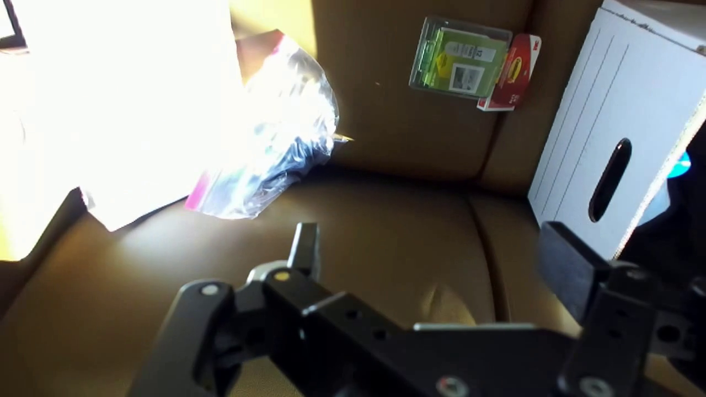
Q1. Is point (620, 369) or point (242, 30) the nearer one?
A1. point (620, 369)

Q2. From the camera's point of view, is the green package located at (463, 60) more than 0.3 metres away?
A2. yes

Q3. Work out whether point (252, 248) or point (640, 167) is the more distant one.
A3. point (252, 248)

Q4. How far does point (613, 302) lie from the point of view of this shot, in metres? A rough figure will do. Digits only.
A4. 0.10

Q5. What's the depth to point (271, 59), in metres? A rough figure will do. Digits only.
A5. 0.56

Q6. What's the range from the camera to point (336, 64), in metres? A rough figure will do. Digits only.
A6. 0.58

